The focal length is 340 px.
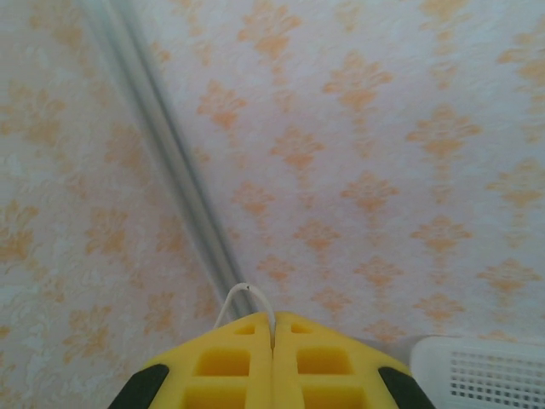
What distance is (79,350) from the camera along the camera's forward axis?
0.980ft

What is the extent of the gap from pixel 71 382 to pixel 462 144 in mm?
412

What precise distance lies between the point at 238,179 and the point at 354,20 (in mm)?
214

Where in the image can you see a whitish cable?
(241,285)

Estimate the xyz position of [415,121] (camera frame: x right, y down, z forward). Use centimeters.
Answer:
(13.7, -7.8, 31.1)

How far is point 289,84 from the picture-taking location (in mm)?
326

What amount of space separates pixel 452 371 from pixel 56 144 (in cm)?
55.2

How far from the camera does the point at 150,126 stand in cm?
36.8

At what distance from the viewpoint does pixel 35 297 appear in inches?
10.44

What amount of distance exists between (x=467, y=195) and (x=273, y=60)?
0.235m

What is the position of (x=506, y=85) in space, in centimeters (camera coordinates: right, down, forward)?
(19.5, -9.8, 27.2)

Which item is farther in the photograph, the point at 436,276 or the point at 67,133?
the point at 436,276

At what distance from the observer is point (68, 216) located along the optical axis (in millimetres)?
293

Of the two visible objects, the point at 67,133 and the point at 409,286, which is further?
the point at 409,286

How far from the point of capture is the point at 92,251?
0.315m

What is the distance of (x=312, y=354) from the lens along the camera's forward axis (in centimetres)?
7.2

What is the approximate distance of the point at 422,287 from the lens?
0.425 meters

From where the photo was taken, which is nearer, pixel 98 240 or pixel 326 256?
pixel 98 240
